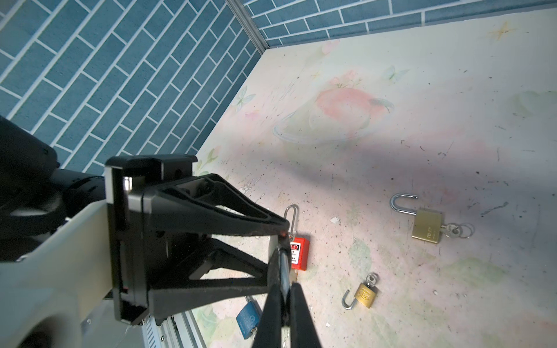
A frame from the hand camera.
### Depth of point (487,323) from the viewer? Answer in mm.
approx. 194 mm

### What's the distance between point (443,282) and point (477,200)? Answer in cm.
approx. 10.1 cm

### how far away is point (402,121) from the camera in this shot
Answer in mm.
approx. 330 mm

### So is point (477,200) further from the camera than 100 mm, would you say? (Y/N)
Y

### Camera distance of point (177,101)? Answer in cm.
approx. 66.8 cm

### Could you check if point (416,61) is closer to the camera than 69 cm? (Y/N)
Y

